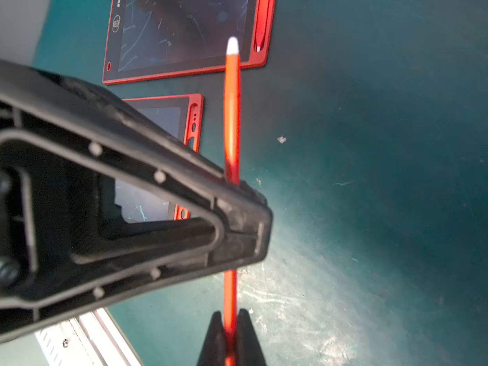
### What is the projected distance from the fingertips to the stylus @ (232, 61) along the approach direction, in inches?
Close to 1.2 inches.

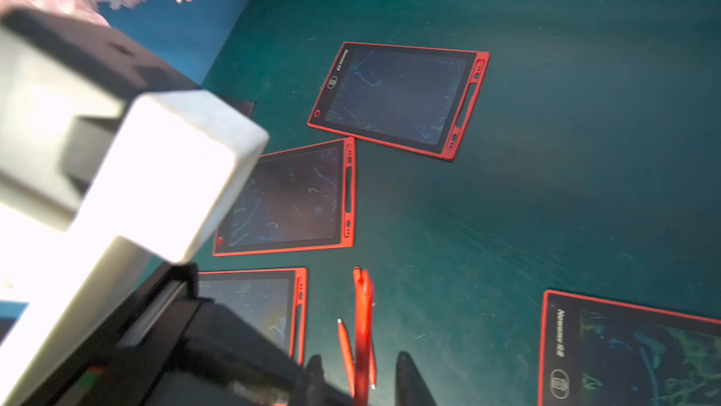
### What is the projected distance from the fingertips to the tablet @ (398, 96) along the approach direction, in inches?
Close to 14.7 inches.

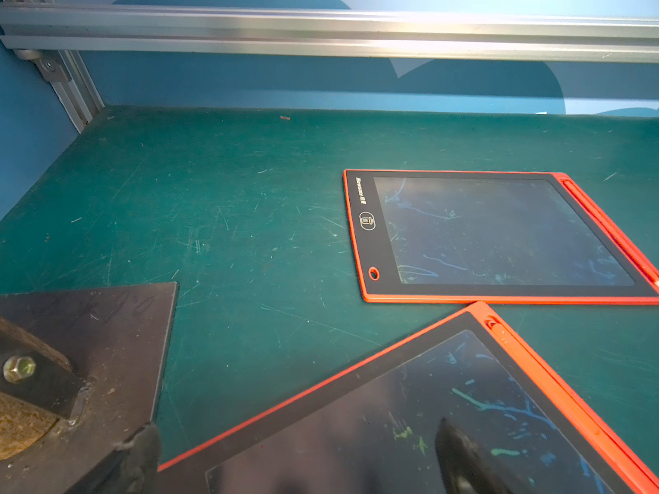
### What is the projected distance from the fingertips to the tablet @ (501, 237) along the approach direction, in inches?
Close to 5.7 inches.

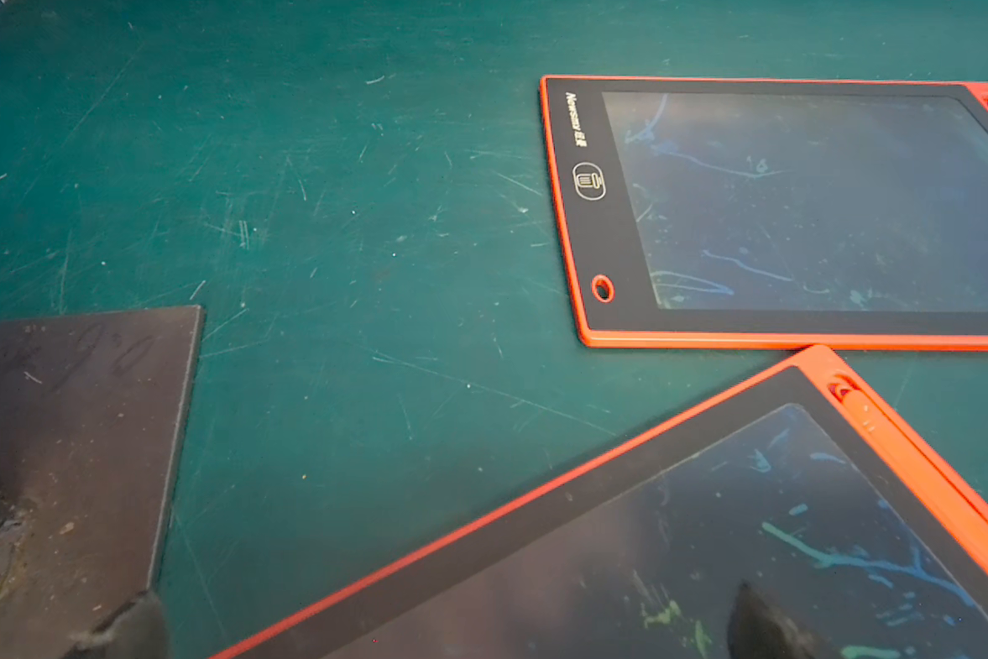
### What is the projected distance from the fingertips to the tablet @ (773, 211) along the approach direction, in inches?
Close to 5.8 inches.

